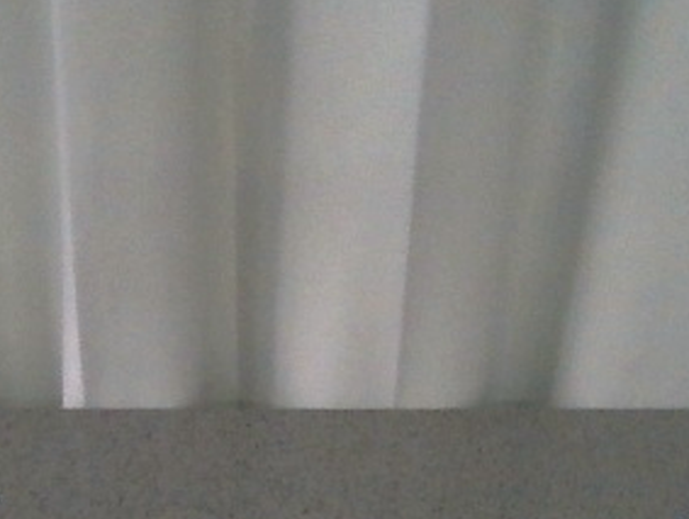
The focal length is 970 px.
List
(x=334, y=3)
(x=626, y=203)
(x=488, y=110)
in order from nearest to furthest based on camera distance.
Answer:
(x=334, y=3) < (x=488, y=110) < (x=626, y=203)

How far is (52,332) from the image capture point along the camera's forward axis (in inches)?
24.79

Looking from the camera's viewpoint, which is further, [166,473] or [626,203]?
[626,203]

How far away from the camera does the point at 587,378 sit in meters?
0.684

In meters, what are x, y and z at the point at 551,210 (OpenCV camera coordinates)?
(0.128, -0.029, 0.641)

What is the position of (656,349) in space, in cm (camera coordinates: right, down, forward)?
(20.4, 6.1, 67.3)

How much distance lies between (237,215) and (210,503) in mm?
183

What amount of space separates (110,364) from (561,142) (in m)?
0.315

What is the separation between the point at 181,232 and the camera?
59.5 centimetres

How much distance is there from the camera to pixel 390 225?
599 mm

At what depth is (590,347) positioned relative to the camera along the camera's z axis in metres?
0.674

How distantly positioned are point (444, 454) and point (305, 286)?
0.137 m

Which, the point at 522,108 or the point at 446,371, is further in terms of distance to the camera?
the point at 446,371

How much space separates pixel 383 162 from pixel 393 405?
17.6 cm

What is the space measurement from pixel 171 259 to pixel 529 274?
0.770 feet

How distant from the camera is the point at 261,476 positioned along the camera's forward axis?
0.582 metres

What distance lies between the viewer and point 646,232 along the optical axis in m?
0.635

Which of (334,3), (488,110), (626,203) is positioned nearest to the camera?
(334,3)

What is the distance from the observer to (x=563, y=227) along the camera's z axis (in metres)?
0.647

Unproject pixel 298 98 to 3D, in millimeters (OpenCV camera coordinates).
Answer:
(-28, -92, 573)

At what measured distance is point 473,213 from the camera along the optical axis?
0.614 m

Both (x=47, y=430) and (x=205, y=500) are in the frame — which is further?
(x=47, y=430)

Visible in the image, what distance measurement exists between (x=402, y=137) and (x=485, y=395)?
210mm
